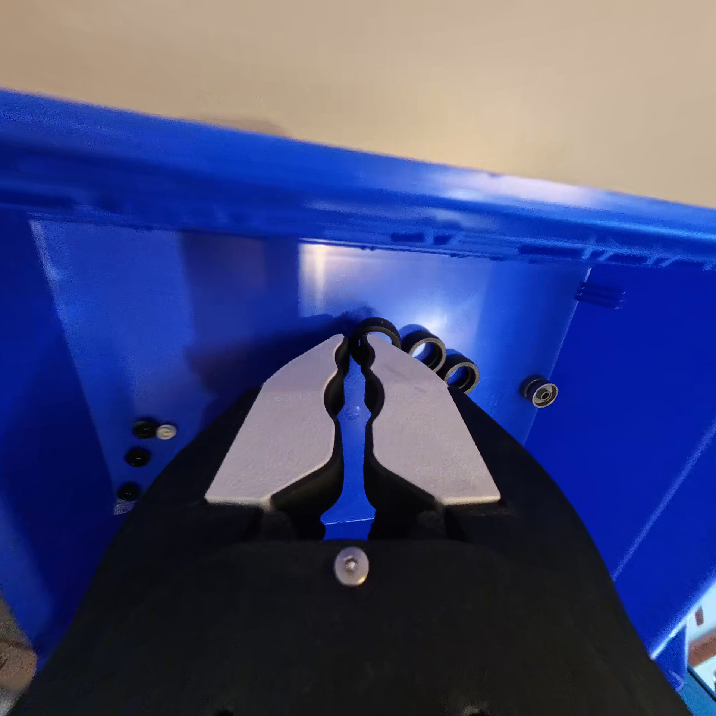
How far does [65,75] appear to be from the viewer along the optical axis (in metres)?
0.101

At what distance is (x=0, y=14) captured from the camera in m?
0.093

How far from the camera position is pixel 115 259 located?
0.123 metres

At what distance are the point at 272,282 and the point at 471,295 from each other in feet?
0.338

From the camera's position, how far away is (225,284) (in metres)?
0.135

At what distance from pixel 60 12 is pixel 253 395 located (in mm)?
137

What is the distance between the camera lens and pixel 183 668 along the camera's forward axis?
0.040 meters

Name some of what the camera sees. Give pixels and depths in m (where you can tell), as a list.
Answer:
- black rubber tyre [381,327]
- blue bin [232,290]: 0.137 m
- wheel hub [540,391]: 0.188 m

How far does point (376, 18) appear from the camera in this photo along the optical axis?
0.111m

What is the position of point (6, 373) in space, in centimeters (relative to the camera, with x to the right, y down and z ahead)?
(-12.3, 0.5, 10.5)

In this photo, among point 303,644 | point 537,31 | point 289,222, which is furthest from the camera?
point 537,31

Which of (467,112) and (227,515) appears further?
(467,112)

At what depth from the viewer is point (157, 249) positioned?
124 millimetres

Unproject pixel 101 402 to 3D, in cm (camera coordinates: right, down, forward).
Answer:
(-12.3, 2.1, 14.4)

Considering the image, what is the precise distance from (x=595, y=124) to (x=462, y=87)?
0.070 m

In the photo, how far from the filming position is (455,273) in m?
0.155

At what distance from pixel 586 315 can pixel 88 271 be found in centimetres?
24.7

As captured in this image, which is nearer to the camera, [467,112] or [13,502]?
[13,502]
